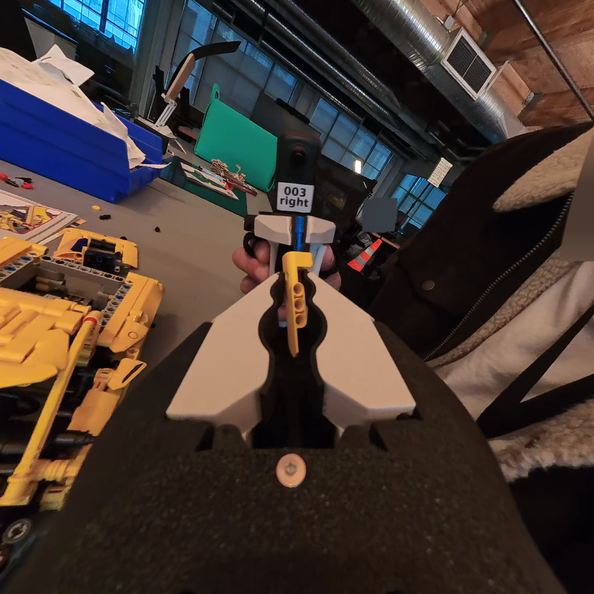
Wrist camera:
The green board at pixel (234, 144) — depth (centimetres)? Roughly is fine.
About 121 cm from the camera.

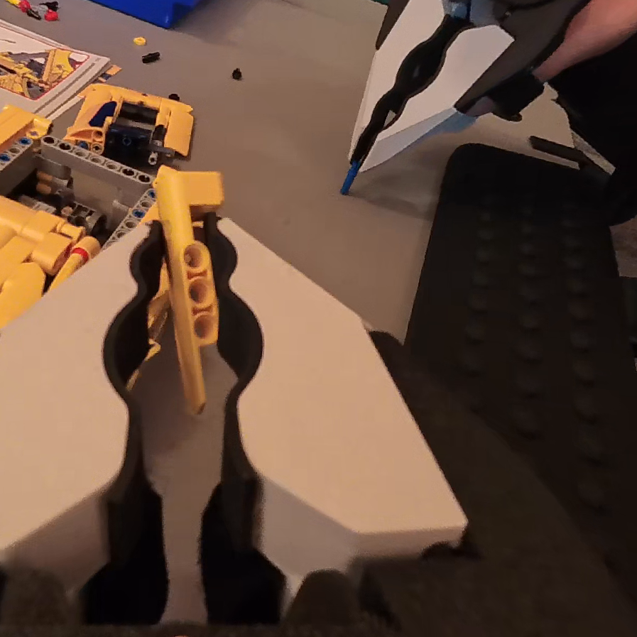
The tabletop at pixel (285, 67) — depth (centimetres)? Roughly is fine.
About 47 cm from the camera.

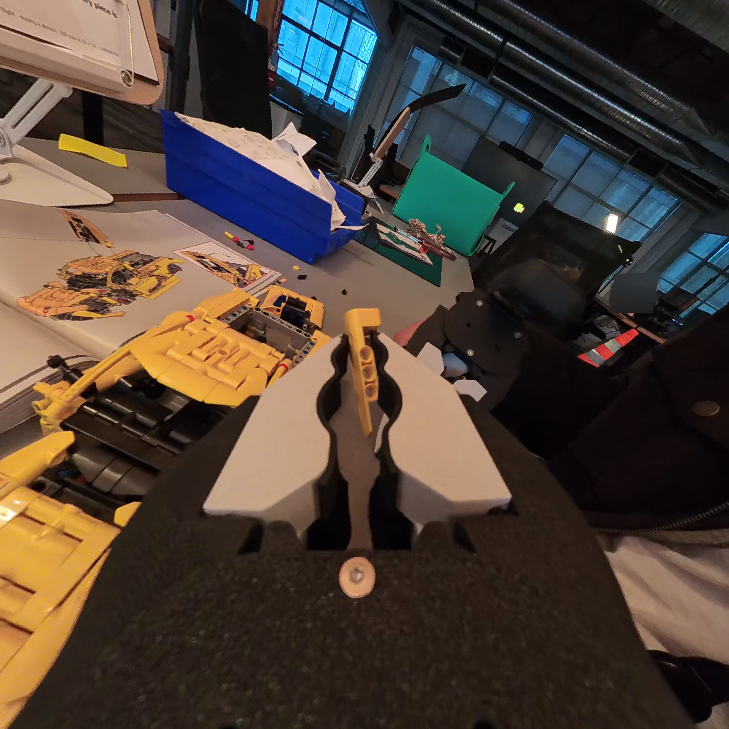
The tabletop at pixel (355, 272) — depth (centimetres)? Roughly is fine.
About 58 cm from the camera.

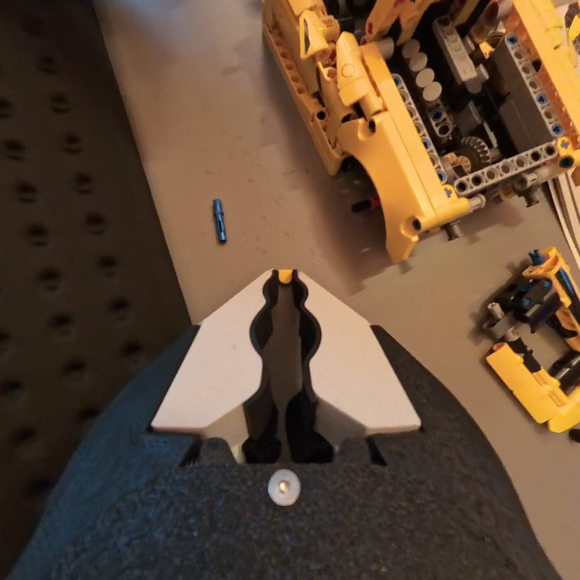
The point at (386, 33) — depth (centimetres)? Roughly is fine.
About 13 cm from the camera.

